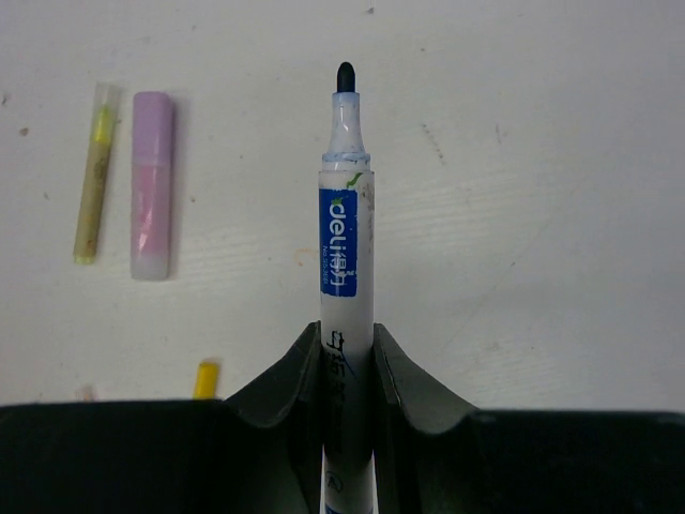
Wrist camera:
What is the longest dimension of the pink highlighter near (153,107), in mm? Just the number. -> 117
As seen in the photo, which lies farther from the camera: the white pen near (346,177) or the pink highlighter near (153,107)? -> pink highlighter
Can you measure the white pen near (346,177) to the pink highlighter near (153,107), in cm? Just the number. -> 20.8
